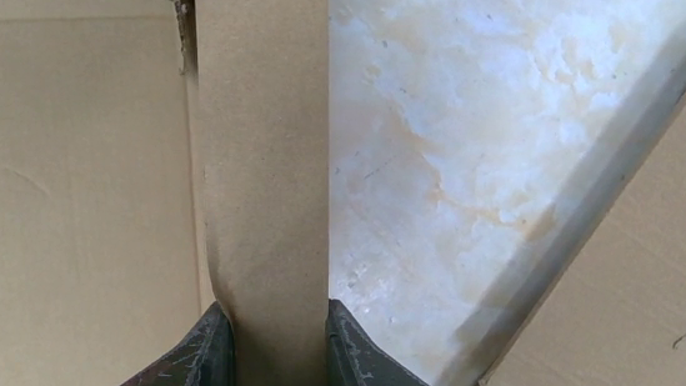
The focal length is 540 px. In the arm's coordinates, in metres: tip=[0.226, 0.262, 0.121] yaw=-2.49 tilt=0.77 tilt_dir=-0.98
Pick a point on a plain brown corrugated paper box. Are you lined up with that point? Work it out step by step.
Plain brown corrugated paper box: pixel (13, 154)
Going straight down, the gripper lands at: (280, 310)
Gap right in the picture ≈ -0.115 m
Gap up in the picture ≈ 0.047 m
Picture right, in the arm's axes = (cos(yaw), sin(yaw)) = (cos(-2.49), sin(-2.49)) = (-0.795, -0.606)
Picture up, in the arm's axes = (-sin(yaw), cos(yaw)) = (0.606, -0.795)
Move = gap right × picture right + gap up × picture up = -0.115 × (-0.795, -0.606) + 0.047 × (0.606, -0.795) = (0.120, 0.032) m
Goal = tip + move = (0.226, 0.262) + (0.120, 0.032) = (0.346, 0.294) m
Length of the move = √(0.120² + 0.032²) = 0.124 m
Lined up (within 0.02 m)? 0.124 ≥ 0.02, so no
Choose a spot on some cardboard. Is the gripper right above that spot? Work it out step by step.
Cardboard: pixel (671, 337)
Going straight down, the gripper lands at: (280, 310)
Gap right in the picture ≈ 0.174 m
Gap up in the picture ≈ -0.031 m
Picture right, in the arm's axes = (cos(yaw), sin(yaw)) = (cos(-2.49), sin(-2.49)) = (-0.795, -0.606)
Picture up, in the arm's axes = (-sin(yaw), cos(yaw)) = (0.606, -0.795)
Move = gap right × picture right + gap up × picture up = 0.174 × (-0.795, -0.606) + (-0.031) × (0.606, -0.795) = (-0.157, -0.081) m
Goal = tip + move = (0.226, 0.262) + (-0.157, -0.081) = (0.069, 0.181) m
Length of the move = √((-0.157)² + (-0.081)²) = 0.177 m
Lined up (within 0.02 m)? 0.177 ≥ 0.02, so no
